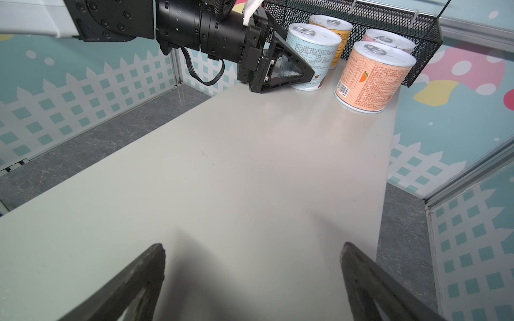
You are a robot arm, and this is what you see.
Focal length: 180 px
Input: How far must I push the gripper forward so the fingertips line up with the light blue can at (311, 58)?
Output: About 21.8 cm along the axis.
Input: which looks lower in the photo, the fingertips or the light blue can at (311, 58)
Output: In the photo, the fingertips appear lower than the light blue can at (311, 58).
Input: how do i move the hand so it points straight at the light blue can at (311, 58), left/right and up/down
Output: Just 8.5 cm to the right and 8.6 cm up.
